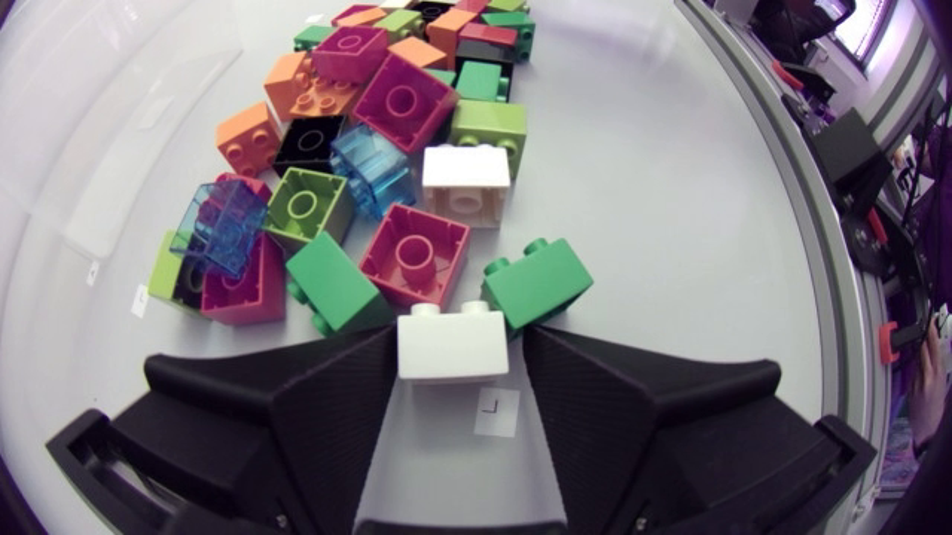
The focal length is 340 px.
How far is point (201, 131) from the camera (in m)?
0.182
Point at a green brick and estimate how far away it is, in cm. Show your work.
Position in the image: (536, 283)
Opposite edges: (521, 257), (551, 315)
Size in pixels = √((551 − 521)² + (315 − 257)²) = 65 px
Real size ≈ 2.1 cm
Distance from the camera = focal length × real size / size in pixels = 340 × 2.1 / 65 = 11.0 cm
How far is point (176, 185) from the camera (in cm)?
16.0
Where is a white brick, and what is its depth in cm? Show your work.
Position in the image: (451, 341)
Opposite edges: (397, 344), (506, 344)
Size in pixels = 506 − 397 = 109 px
Real size ≈ 3.2 cm
Distance from the camera = focal length × real size / size in pixels = 340 × 3.2 / 109 = 10.0 cm
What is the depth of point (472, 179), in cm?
12.0
